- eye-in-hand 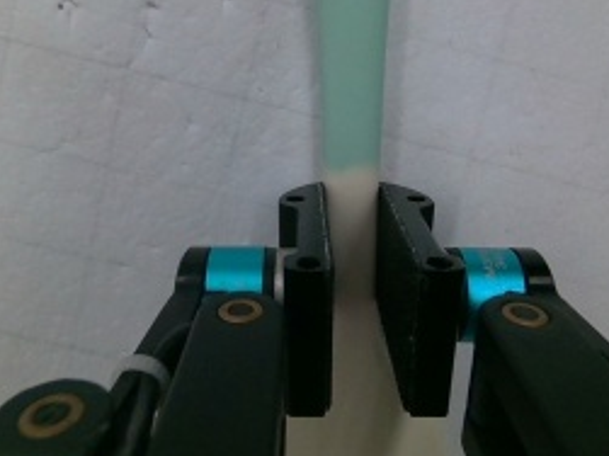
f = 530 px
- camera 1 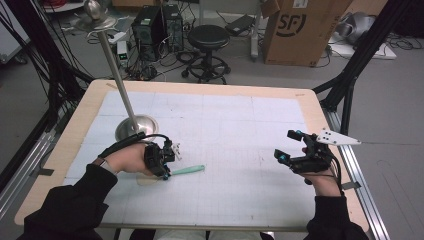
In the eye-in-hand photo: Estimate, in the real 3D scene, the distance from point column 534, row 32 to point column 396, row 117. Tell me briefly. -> Close to 3 centimetres.
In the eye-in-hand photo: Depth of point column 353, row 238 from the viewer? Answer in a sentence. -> That's 10 centimetres.
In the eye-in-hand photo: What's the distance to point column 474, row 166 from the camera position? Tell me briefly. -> Maybe 11 centimetres.
